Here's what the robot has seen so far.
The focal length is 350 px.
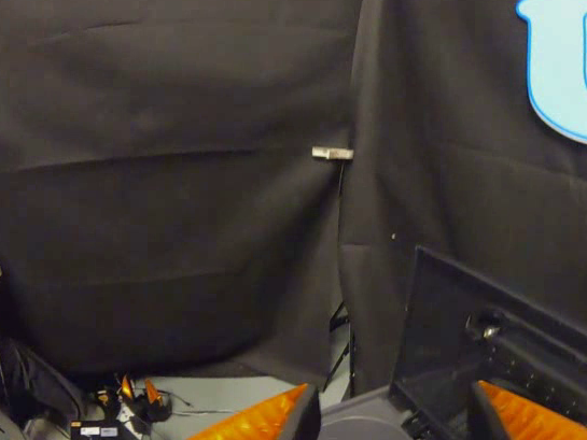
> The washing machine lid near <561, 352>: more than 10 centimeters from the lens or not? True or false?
true
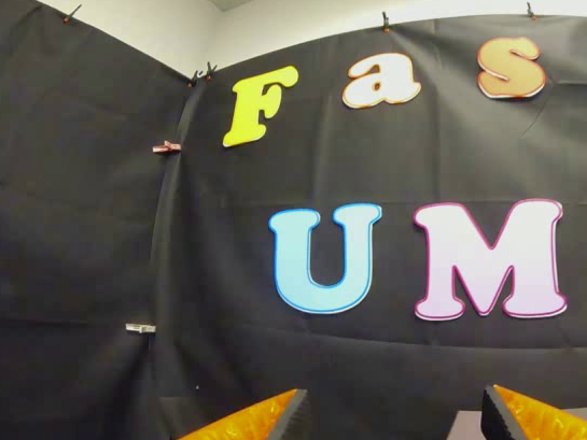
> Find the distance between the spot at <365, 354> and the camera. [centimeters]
71.7
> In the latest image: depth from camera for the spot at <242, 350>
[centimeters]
89.6
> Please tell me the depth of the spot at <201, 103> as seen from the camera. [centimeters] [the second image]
130.5
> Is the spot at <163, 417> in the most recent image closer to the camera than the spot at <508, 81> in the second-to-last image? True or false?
false
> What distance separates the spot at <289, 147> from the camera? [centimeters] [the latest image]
99.4
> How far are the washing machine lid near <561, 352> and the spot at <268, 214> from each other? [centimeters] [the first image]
77.0
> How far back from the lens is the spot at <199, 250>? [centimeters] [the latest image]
106.7
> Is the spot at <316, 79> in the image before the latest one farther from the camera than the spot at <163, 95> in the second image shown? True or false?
false
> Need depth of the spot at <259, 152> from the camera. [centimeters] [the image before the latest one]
84.9
